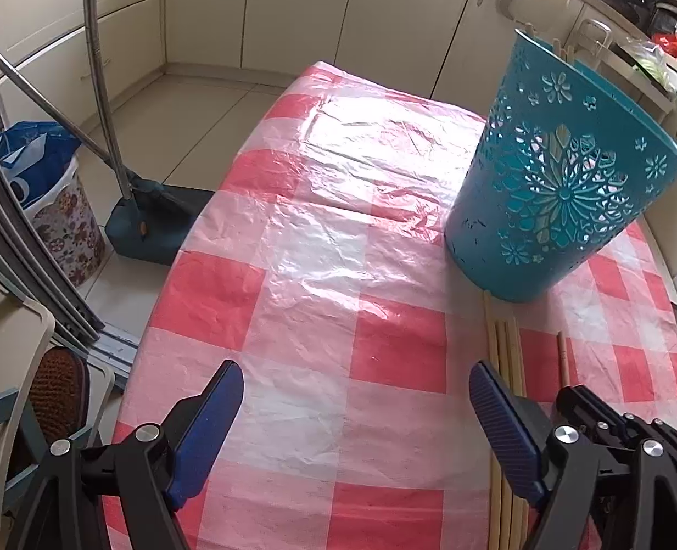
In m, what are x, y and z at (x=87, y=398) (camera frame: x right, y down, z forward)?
(-0.329, 0.160, 0.328)

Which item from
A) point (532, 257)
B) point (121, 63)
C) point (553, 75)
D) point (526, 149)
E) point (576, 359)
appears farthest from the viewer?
point (121, 63)

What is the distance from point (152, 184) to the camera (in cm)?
58.1

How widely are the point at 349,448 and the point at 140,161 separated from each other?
1018mm

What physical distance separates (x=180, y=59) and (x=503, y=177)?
1469mm

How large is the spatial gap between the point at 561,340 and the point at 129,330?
69.4 centimetres

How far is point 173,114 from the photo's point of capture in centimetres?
100.0

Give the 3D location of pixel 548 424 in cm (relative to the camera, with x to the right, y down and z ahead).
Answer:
(5.8, 4.2, 7.4)

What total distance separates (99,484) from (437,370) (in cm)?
17.2

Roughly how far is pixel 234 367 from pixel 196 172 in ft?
2.906

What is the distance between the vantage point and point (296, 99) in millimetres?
318

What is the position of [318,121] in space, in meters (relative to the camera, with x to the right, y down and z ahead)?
(-0.020, -0.146, 0.299)

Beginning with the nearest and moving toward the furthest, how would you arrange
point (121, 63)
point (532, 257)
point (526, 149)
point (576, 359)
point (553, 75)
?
point (553, 75)
point (526, 149)
point (532, 257)
point (576, 359)
point (121, 63)

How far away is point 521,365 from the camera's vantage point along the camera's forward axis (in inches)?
7.58

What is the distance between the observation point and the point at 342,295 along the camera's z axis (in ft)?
0.653

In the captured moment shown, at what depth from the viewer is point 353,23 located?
2.995ft

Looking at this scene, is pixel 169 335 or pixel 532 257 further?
pixel 532 257

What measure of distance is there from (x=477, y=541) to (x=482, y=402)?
0.336 feet

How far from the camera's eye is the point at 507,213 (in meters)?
0.177

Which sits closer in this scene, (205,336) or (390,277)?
(205,336)

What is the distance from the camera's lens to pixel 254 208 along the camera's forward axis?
8.81 inches

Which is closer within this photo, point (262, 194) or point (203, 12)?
point (262, 194)

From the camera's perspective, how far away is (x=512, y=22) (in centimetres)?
76.3
